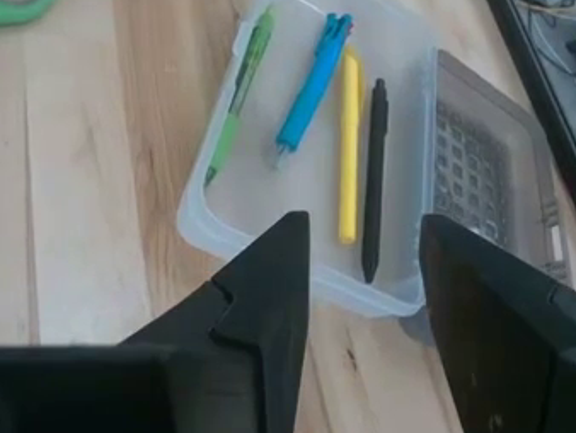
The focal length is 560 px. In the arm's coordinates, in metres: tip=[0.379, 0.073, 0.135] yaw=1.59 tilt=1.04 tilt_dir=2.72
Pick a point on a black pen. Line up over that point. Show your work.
Black pen: pixel (379, 103)
Spot straight below the gripper: (111, 347)
Offset right in the image ≈ 0.143 m
Offset up in the image ≈ 0.167 m
Image right, in the arm's axes = (cos(yaw), sin(yaw)) = (cos(1.59), sin(1.59)) = (-0.019, 1.000)
Image up, in the arm's axes = (-sin(yaw), cos(yaw)) = (-1.000, -0.019)
Move = offset right × image right + offset up × image up = 0.143 × (-0.019, 1.000) + 0.167 × (-1.000, -0.019) = (-0.170, 0.140) m
Goal = tip + move = (0.379, 0.073) + (-0.170, 0.140) = (0.209, 0.213) m
Length of the move = √((-0.170)² + 0.140²) = 0.220 m
Lined up already (within 0.02 m)? 0.220 ≥ 0.02, so no
